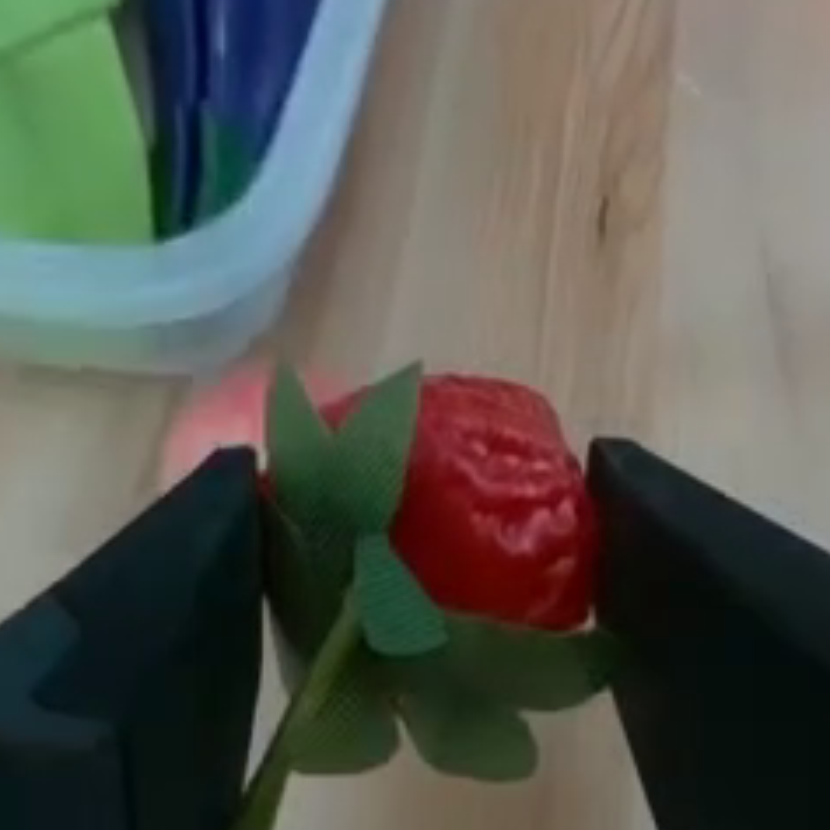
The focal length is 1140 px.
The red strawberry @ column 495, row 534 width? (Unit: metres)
0.016 m
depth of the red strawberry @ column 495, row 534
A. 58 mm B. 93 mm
B
